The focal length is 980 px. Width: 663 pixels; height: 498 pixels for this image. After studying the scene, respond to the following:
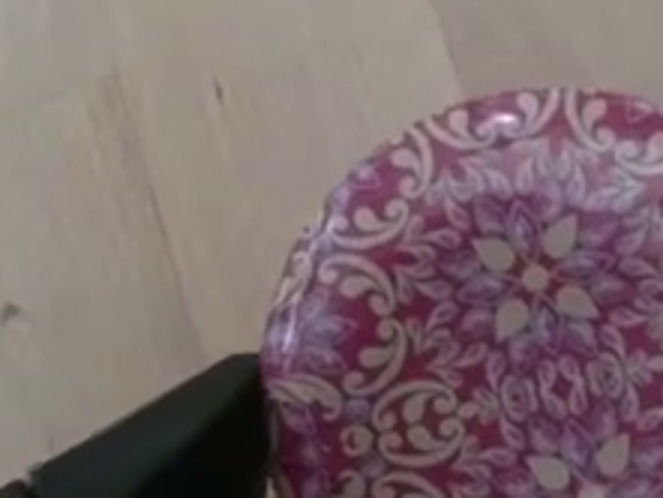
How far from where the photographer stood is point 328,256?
102mm

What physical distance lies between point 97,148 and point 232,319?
0.107 ft

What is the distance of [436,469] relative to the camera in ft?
0.33

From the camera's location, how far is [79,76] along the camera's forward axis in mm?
151

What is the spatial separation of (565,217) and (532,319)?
11 mm

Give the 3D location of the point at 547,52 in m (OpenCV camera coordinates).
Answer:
(0.031, -0.028, 0.137)

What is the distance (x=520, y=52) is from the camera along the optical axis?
13.8 cm

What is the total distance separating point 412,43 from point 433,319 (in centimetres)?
5.6

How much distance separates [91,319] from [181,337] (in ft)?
0.04

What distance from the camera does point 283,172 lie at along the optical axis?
0.472 ft

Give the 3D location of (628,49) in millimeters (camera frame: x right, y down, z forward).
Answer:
(43, -29, 135)

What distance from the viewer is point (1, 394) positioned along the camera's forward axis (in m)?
0.15

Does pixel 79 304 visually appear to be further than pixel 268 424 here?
Yes

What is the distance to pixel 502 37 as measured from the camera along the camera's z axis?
0.455 ft

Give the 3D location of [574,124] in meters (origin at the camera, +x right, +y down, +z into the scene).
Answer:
(0.025, -0.013, 0.097)

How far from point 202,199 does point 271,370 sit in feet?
0.16

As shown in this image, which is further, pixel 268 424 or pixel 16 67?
pixel 16 67

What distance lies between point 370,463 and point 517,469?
1.5cm

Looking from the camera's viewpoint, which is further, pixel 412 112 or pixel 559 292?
pixel 412 112

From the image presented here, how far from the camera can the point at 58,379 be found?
0.15 m

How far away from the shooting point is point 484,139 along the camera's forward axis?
0.10 m
